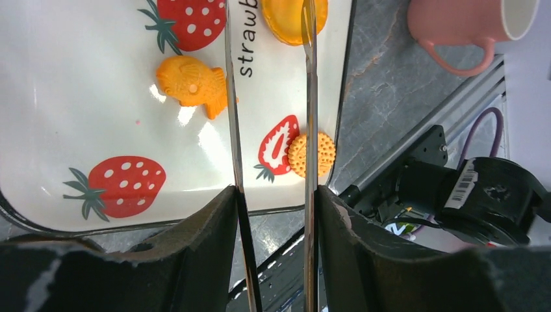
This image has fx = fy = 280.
- closer one? point (214, 285) / point (41, 102)
- point (214, 285)
- closer one? point (526, 62) / point (474, 196)
- point (474, 196)
- closer one? point (468, 184) / point (114, 60)
- point (114, 60)
- What's the range from the camera to point (345, 108)? Roughly is fine.
- approx. 31 centimetres
- Find the distance between point (468, 184) and point (41, 102). Roughly is fine.
- approx. 37 centimetres
